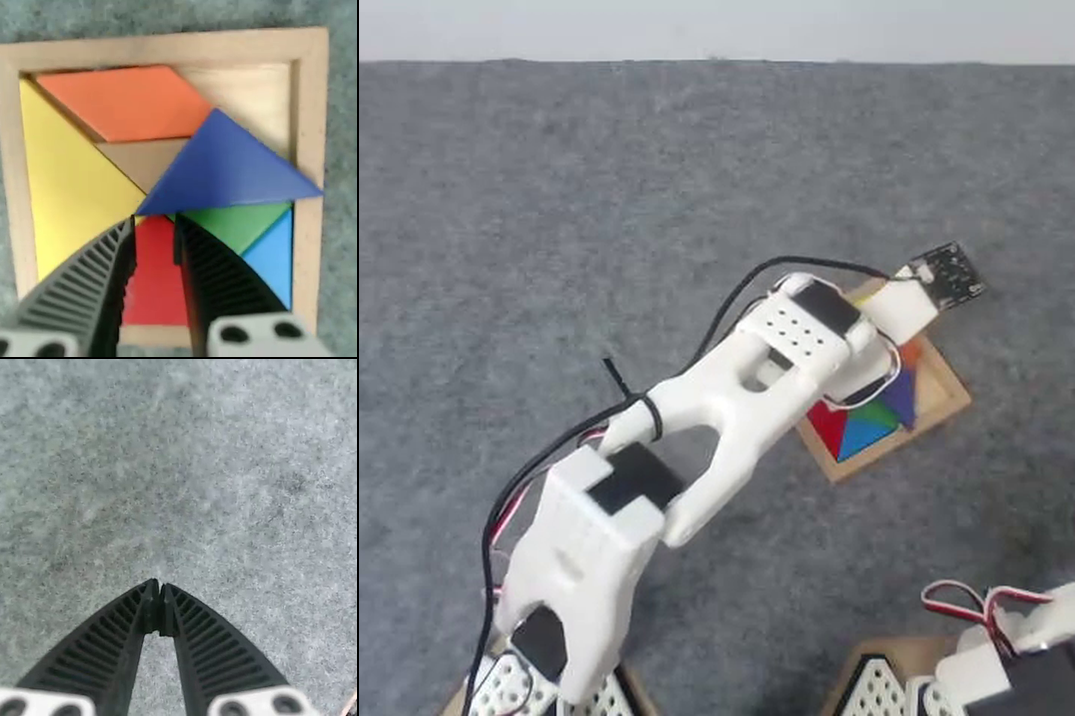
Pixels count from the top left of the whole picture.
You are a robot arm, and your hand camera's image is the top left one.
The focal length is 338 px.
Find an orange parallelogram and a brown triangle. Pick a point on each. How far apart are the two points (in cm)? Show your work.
Orange parallelogram: pixel (121, 100), depth ≈ 12.2 cm
Brown triangle: pixel (141, 160), depth ≈ 12.4 cm
Offset in the image plane ≈ 2.2 cm
Depth offset = 12.4 − 12.2 = 0.2 cm
Distance = √(offset in the image plane² + depth offset²) = √(2.2² + 0.2²) = 2.2 cm
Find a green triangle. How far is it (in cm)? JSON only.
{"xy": [234, 223], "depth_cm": 12.6}
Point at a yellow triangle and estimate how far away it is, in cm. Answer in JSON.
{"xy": [62, 193], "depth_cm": 12.8}
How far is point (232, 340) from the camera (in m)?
0.074
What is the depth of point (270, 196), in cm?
11.9
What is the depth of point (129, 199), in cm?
12.7
